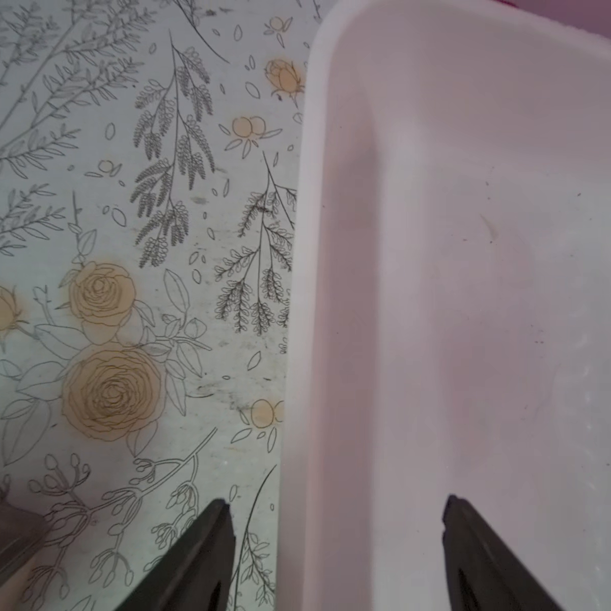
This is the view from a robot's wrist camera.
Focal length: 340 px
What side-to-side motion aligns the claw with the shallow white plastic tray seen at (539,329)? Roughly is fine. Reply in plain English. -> About 13 cm to the right.
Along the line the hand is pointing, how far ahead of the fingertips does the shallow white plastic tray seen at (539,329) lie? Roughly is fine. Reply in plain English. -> 13 cm.
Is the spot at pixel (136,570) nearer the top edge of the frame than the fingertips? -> No.
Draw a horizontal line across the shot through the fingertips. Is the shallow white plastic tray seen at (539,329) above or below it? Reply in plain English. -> In the shot, the shallow white plastic tray seen at (539,329) is above the fingertips.
